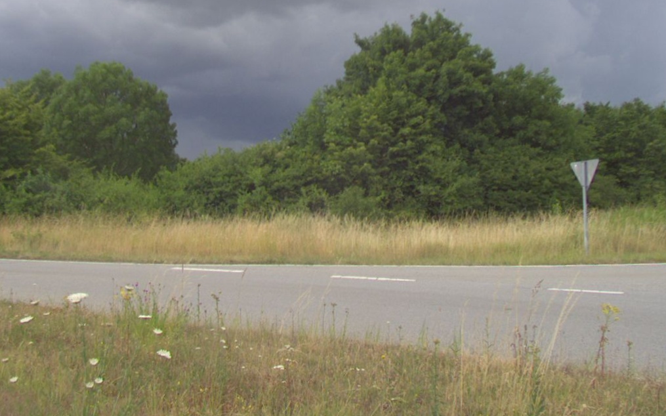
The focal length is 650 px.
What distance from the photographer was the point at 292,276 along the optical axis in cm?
1157

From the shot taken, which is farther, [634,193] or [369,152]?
[634,193]

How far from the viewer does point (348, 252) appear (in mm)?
16210

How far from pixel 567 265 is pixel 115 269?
9.36 metres

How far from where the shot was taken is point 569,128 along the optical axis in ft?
102

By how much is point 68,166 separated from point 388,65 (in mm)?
15762

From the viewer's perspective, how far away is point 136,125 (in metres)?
32.6

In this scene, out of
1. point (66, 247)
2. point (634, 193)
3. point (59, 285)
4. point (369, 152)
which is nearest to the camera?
point (59, 285)

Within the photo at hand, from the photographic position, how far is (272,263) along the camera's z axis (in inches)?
548

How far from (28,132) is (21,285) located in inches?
771

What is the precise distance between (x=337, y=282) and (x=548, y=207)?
64.5ft

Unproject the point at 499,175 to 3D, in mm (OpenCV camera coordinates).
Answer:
(6794, -1331, 28099)

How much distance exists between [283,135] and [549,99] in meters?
12.4

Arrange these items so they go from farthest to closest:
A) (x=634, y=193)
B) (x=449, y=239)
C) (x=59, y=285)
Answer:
(x=634, y=193) → (x=449, y=239) → (x=59, y=285)

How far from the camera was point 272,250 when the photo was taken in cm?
1608

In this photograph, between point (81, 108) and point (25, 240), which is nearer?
point (25, 240)

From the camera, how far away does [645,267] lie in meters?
13.9

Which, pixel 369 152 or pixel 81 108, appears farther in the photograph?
pixel 81 108

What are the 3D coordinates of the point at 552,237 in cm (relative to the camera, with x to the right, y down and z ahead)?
(604, 78, 1921)

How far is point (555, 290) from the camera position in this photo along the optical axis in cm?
1027

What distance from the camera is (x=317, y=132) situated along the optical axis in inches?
1102

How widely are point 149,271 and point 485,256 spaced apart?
8135 millimetres

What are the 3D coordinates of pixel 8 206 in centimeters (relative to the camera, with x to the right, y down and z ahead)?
(-1225, -4, 2356)
